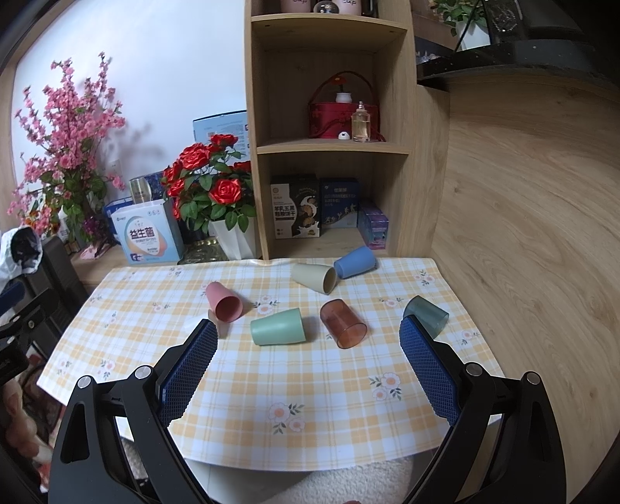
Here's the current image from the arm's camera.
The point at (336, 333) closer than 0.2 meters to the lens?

No

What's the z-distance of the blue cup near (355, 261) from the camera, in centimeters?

About 66 centimeters

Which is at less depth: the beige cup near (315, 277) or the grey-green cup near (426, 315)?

The grey-green cup

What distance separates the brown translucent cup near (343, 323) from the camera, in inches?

About 18 inches

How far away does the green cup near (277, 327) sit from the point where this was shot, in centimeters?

About 46 centimeters

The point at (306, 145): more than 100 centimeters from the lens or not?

No

